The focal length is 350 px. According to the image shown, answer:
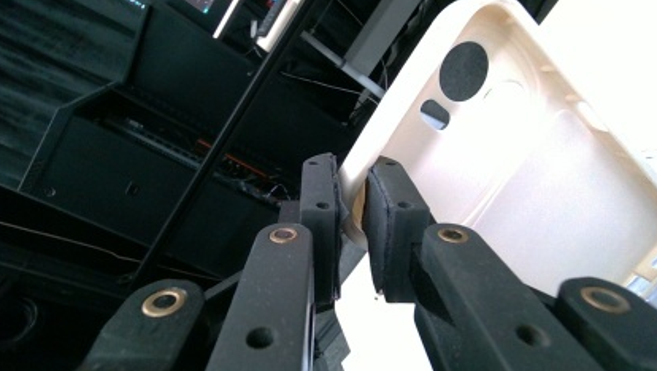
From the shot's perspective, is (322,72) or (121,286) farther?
(322,72)

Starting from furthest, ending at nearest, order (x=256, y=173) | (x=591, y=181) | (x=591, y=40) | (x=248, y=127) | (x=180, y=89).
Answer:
(x=256, y=173), (x=248, y=127), (x=180, y=89), (x=591, y=40), (x=591, y=181)

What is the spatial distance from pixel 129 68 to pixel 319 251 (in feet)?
5.233

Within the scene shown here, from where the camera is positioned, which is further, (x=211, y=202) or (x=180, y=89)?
(x=180, y=89)

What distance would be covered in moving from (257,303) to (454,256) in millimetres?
38

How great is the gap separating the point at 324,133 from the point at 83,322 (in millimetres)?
1121

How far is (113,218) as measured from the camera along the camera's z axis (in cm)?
113.8

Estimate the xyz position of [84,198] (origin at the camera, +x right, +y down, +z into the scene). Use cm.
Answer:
(-78.0, 4.3, 109.3)

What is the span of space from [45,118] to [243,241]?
1067 mm

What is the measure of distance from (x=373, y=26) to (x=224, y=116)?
756 millimetres

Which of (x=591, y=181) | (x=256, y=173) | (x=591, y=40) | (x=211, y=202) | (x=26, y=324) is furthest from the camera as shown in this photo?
(x=256, y=173)

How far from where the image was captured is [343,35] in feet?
5.110

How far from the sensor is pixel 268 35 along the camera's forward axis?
3.820ft

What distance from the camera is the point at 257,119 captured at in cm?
153.7

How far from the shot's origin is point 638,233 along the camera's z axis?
0.154 metres

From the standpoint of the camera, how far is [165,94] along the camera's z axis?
4.809 feet

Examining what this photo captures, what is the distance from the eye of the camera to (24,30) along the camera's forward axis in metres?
1.375

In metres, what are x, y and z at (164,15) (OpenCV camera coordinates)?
(-0.571, -0.593, 1.189)

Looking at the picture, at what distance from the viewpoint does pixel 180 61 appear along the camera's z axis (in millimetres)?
1336

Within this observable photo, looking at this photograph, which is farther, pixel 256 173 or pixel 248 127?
pixel 256 173

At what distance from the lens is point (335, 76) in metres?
1.657

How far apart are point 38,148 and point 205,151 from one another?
2.268ft

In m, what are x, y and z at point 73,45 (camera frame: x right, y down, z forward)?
(-1.069, -0.590, 1.432)
